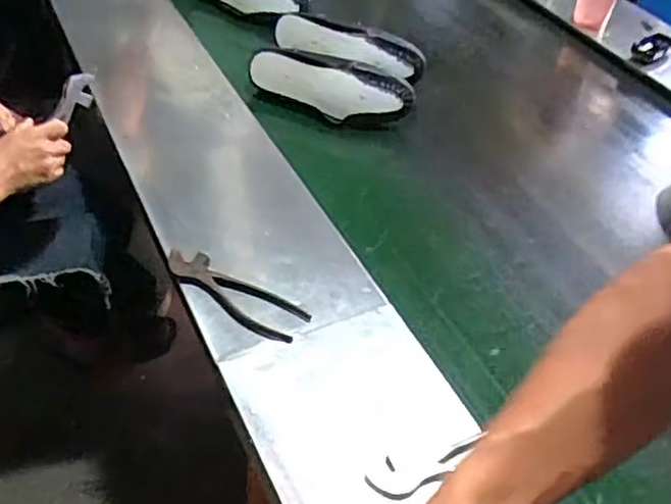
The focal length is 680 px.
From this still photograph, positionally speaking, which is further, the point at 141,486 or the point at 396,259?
the point at 141,486

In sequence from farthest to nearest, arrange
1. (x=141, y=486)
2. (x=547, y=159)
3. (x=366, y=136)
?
1. (x=141, y=486)
2. (x=547, y=159)
3. (x=366, y=136)

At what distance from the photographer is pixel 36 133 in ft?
3.125

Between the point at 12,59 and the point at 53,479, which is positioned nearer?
the point at 53,479

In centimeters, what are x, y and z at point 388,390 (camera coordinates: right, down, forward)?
(5.8, 15.2, 74.6)

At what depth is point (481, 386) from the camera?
0.758m

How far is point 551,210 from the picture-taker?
108.8cm

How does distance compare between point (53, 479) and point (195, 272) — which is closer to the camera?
point (195, 272)

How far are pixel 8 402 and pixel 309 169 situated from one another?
79.0 centimetres

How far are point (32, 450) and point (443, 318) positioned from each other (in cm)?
98.7

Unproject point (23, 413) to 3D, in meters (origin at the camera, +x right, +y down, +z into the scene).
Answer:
(-0.638, 0.331, 1.392)

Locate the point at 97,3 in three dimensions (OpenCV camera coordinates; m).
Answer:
(-0.491, -0.512, 1.400)

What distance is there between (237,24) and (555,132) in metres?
0.694

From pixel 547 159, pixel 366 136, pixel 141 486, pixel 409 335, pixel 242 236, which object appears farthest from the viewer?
pixel 141 486

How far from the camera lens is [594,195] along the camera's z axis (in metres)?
1.137

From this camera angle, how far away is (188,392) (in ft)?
5.035

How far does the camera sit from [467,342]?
0.824m

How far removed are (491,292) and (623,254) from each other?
242 millimetres

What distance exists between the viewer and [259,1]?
52.49 inches

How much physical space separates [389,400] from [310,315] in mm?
140

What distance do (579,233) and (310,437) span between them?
1.907 feet

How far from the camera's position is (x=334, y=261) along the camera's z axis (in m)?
0.875

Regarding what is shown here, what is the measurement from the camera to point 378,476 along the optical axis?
2.207 feet
